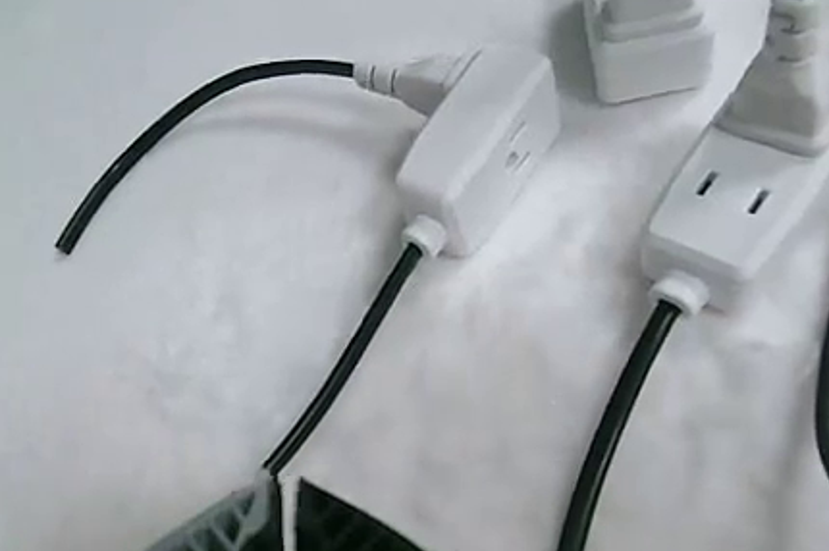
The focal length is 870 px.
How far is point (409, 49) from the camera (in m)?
0.250
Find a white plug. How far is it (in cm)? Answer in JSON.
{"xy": [488, 101], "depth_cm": 20.2}
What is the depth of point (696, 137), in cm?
20.8
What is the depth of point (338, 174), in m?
0.235
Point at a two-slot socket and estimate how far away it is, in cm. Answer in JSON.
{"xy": [710, 178], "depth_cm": 18.5}
